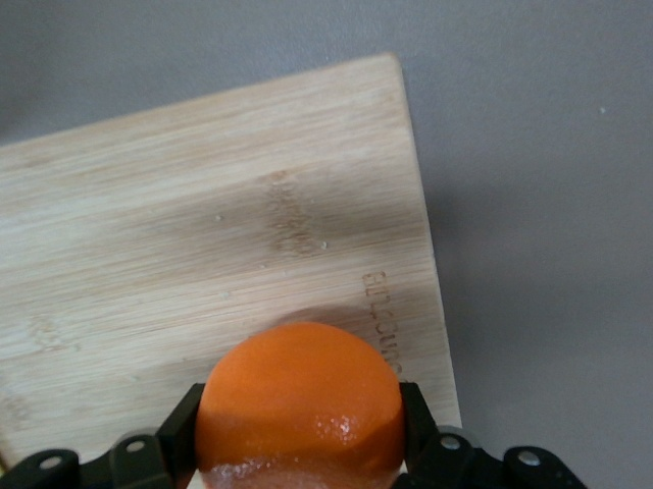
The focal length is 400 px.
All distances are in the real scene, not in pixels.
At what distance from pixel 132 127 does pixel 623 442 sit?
0.278m

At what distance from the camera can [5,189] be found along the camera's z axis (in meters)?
0.165

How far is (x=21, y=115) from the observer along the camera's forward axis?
0.170 metres

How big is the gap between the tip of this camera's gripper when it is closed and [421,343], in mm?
57

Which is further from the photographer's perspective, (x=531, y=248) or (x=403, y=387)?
(x=531, y=248)

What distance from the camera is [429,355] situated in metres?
0.179

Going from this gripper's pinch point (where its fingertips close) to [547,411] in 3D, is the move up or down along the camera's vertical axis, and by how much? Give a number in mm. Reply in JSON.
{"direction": "down", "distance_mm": 20}

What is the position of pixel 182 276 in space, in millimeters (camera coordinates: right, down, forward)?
(-64, 12, 172)

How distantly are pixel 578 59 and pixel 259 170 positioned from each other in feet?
0.449

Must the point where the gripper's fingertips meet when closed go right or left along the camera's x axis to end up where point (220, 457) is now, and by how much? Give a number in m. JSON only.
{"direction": "left", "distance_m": 0.022}

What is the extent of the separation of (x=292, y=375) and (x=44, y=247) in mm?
128

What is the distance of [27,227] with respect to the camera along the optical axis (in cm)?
16.8

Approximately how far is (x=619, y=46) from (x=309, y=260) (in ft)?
0.500

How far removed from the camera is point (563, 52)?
159 mm

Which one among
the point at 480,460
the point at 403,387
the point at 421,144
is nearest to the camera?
the point at 480,460

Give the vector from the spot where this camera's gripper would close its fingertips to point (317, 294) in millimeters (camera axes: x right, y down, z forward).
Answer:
(5, -42, 8)

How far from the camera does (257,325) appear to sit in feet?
0.579

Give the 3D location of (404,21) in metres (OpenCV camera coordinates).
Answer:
(0.030, -0.091, 0.157)

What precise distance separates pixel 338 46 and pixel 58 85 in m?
0.120

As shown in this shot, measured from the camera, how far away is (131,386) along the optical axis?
0.186m

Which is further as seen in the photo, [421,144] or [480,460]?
[421,144]

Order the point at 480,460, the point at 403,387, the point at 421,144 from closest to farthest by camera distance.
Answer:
the point at 480,460 → the point at 403,387 → the point at 421,144

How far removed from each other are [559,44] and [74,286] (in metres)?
0.229

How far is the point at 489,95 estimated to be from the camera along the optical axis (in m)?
0.163

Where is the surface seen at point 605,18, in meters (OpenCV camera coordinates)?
(0.109, -0.091, 0.155)

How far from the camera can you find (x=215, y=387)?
0.427ft
